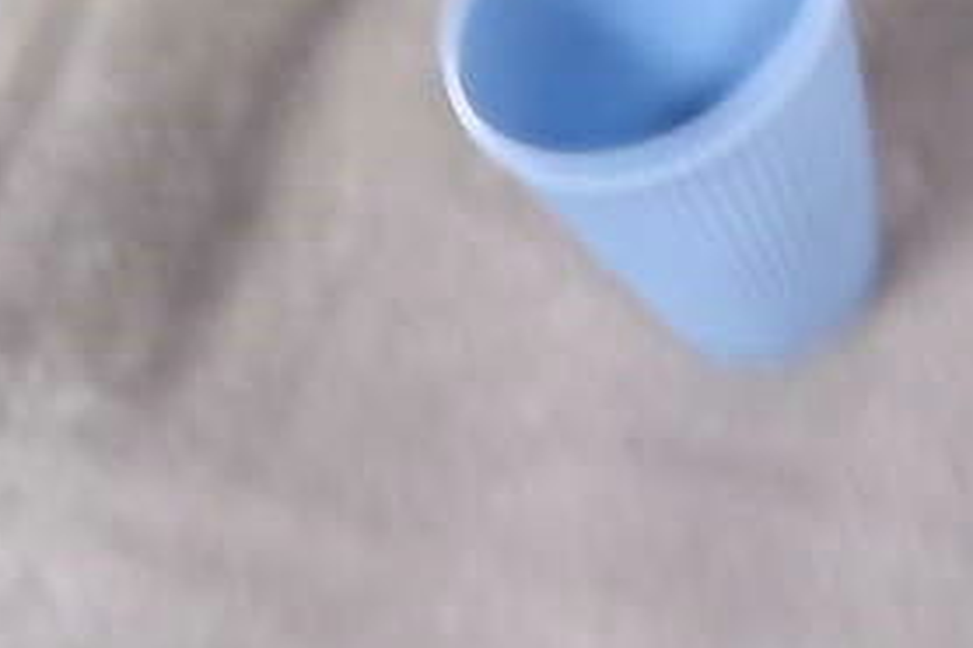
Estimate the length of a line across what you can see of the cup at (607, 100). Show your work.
True size ≈ 7.9 cm
Edges: (458, 121), (860, 65)
Apparent size = √((860 - 458)² + (121 - 65)²) = 406 px
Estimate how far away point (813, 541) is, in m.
0.376
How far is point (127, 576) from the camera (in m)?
0.462
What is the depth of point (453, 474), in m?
0.426
